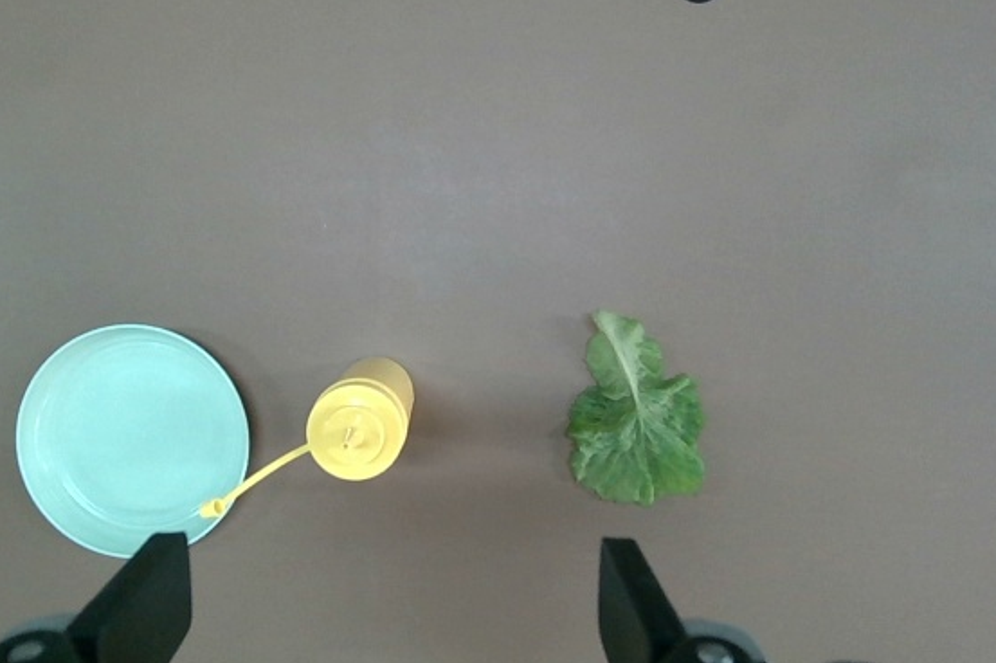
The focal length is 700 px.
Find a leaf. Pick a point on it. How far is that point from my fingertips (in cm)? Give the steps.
Where the fingertips would meet: at (401, 556), depth: about 16.4 cm
Leaf: at (636, 424), depth: about 58.5 cm
Forward = object depth - fingertip depth = 58.5 - 16.4 = 42.1 cm
Right of the fingertips: about 17.0 cm
Down from the fingertips: about 4.3 cm
Straight-line distance = sqrt(forward^2 + right^2 + down^2) = sqrt(42.1^2 + 17.0^2 + 4.3^2) = 45.6 cm
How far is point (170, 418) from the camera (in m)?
0.602
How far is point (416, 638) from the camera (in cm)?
61.1
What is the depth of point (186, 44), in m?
0.600
